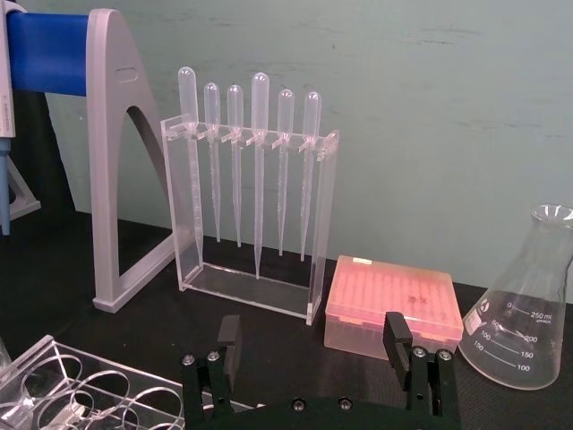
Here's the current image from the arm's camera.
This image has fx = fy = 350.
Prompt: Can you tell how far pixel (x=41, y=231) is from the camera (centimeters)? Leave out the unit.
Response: 50.3

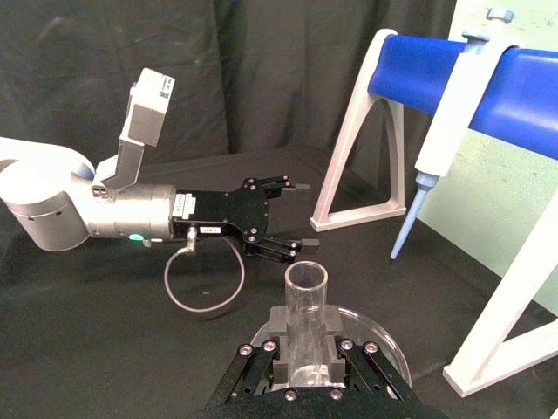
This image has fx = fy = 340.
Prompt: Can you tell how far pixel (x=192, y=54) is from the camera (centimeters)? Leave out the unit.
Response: 65.1

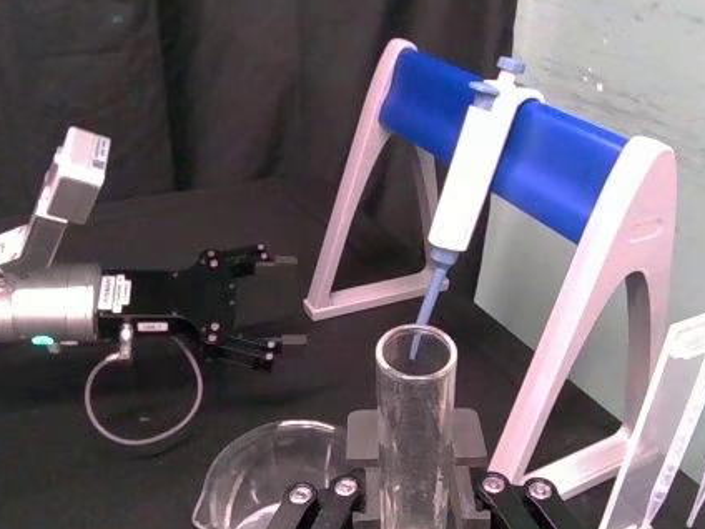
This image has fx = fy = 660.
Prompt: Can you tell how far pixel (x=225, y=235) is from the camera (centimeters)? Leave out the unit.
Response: 81.1

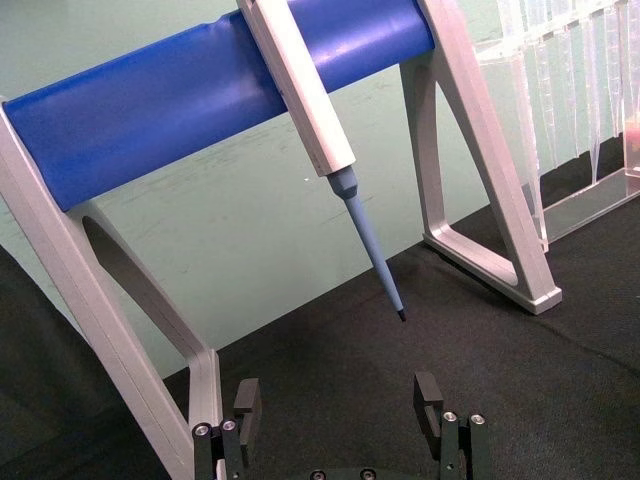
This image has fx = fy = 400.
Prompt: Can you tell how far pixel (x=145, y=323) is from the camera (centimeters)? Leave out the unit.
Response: 67.9

